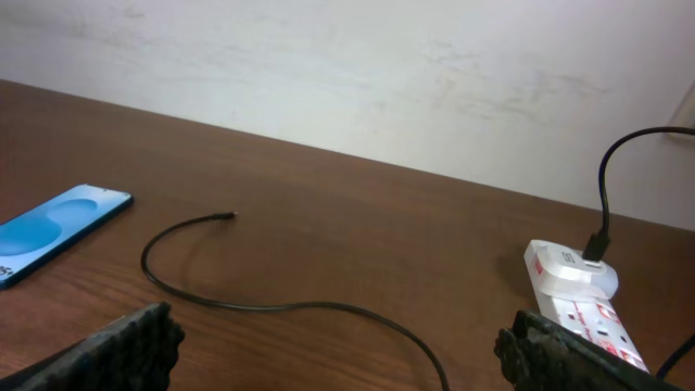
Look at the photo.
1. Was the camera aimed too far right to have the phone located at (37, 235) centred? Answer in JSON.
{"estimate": "yes"}
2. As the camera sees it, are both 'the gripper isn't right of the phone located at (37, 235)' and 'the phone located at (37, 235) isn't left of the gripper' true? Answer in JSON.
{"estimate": "no"}
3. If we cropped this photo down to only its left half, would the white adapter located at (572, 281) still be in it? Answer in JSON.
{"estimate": "no"}
